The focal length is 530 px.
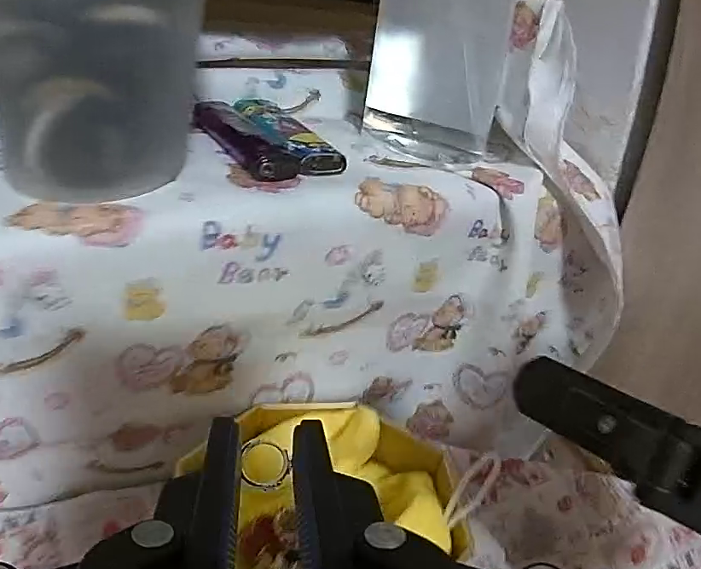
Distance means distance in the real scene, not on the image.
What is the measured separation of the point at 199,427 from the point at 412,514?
0.349 ft

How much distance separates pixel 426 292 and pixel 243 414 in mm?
107

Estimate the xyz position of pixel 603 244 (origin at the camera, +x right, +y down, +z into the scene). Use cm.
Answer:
(14.7, -2.4, 27.7)

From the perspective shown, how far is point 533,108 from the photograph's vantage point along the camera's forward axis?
0.271 metres

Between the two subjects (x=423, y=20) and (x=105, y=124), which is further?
(x=423, y=20)

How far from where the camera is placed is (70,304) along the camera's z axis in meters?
0.162

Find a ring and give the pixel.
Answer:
(263, 465)

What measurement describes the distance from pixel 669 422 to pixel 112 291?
176 millimetres

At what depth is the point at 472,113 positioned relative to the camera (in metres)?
0.278

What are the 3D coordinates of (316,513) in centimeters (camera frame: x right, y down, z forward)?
(-0.5, 4.1, 8.7)

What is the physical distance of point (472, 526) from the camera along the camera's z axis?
0.241m

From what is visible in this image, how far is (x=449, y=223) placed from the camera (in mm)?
240

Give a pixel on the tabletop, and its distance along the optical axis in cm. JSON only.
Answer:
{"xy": [59, 344], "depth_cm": 16.8}

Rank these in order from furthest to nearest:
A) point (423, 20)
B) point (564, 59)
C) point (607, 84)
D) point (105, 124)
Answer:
1. point (607, 84)
2. point (564, 59)
3. point (423, 20)
4. point (105, 124)

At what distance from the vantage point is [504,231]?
0.860 ft

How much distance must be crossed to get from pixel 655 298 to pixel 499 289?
0.120m

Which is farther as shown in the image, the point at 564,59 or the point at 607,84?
the point at 607,84

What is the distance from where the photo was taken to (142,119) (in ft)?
0.546

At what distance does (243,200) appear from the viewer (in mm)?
189
